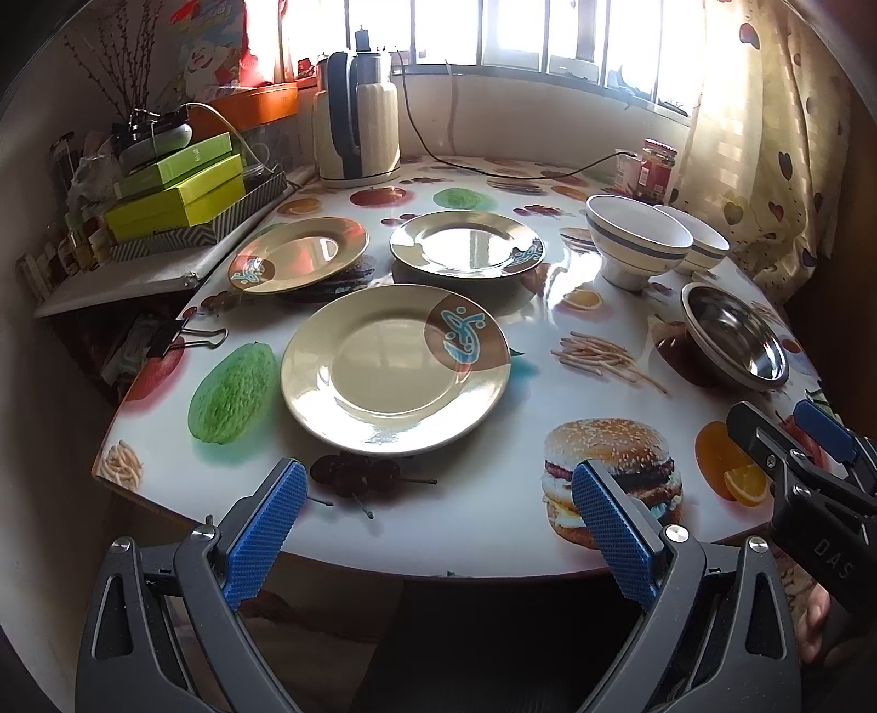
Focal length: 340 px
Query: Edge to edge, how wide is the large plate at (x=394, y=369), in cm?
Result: It's about 14.5 centimetres across.
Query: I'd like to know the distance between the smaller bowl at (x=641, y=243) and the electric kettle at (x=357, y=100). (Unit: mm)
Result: It's about 437 millimetres.
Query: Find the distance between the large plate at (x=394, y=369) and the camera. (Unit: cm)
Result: The camera is 21.6 centimetres from the large plate at (x=394, y=369).
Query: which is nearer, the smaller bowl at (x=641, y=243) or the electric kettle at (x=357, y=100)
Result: I'd say the smaller bowl.
